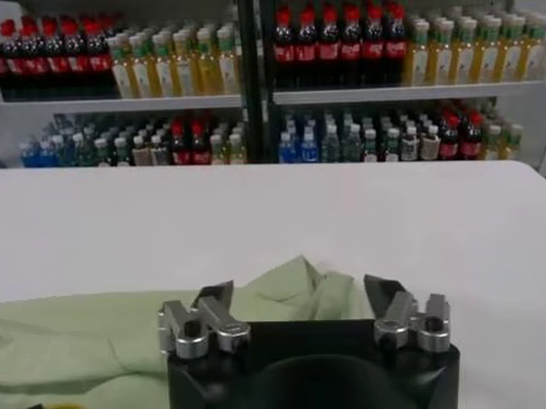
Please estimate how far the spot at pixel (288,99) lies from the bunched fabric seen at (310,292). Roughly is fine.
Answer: 97 cm
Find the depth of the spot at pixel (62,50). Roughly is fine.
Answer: 124 cm
